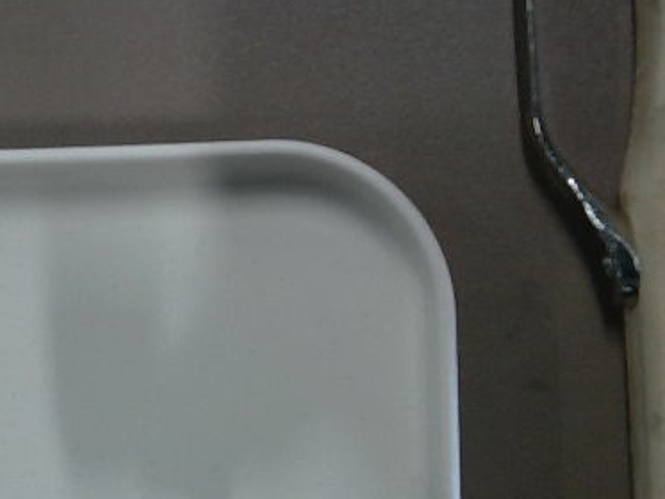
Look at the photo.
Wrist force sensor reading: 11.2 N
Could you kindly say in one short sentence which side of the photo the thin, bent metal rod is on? It is on the right side.
distance camera the spot at (485, 204)
In centimeters, please. It's about 16.9 cm away.
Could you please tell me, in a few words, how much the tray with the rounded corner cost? Can't tell from the photo.
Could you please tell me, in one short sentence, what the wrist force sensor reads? The wrist force sensor reads 11.2 N.
Report the depth value at the metal handle @ (564, 170). In centimeters, please. It's 16.3 cm away.
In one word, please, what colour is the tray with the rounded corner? White
Determine whether the spot at (246, 66) is located at a distance greater than 23 cm from the camera. Yes or no? no
